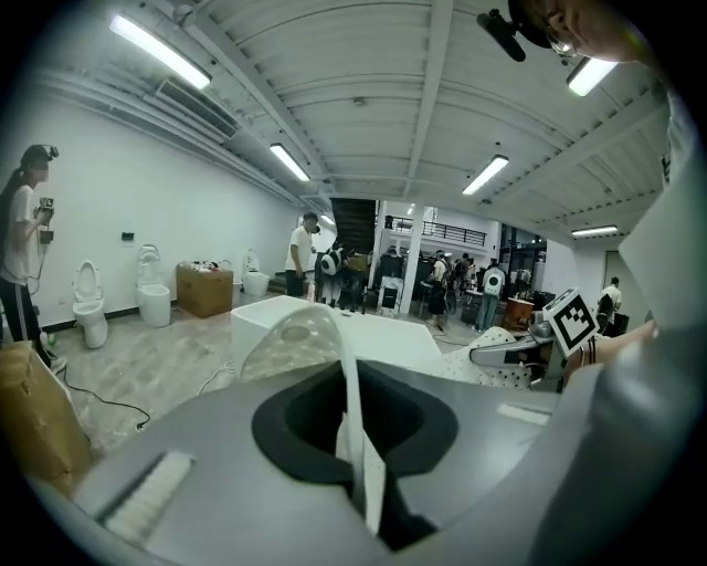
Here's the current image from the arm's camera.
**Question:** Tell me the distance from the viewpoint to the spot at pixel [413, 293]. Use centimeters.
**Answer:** Somewhere near 410.4 centimeters.

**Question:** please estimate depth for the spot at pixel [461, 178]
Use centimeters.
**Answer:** 257.8 centimeters or so.

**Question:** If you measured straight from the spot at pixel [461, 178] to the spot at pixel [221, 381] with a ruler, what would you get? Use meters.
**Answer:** About 4.524 meters, straight-line.

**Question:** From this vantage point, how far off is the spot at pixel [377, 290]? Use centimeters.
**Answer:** Around 433.1 centimeters.

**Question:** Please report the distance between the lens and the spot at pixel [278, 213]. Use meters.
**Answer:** Looks like 4.382 meters.

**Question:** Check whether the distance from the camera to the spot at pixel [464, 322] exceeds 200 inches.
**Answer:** No

